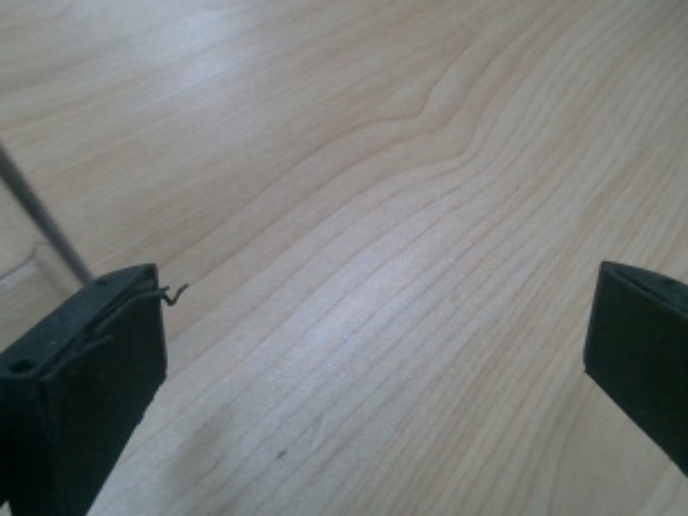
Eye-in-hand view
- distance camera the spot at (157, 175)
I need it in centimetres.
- About 16.6 centimetres from the camera.
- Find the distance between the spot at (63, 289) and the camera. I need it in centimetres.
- Approximately 14.0 centimetres.
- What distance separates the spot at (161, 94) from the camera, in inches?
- The depth is 7.4 inches.
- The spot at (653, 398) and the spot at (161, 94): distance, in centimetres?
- Approximately 18.4 centimetres.
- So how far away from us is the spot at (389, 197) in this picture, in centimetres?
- 17.2 centimetres, roughly.
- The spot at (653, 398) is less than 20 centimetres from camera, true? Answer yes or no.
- yes
